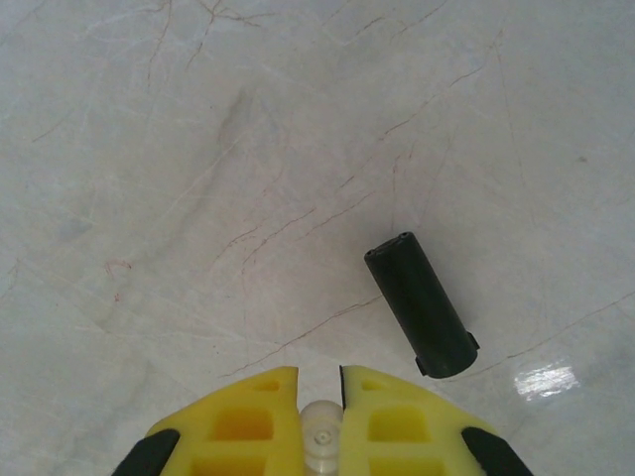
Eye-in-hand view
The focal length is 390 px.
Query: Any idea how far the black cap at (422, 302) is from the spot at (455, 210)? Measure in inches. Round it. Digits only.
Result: 1
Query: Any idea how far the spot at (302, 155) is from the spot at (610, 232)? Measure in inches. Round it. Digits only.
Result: 3
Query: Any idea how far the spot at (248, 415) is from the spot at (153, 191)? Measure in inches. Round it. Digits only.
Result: 3
